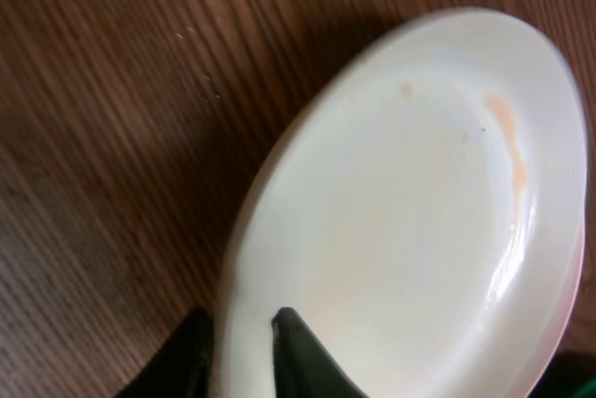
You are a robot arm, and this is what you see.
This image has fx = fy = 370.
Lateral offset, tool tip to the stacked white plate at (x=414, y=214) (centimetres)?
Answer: Right: 7.7 cm.
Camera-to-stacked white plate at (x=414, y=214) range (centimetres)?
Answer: 16.5 cm.
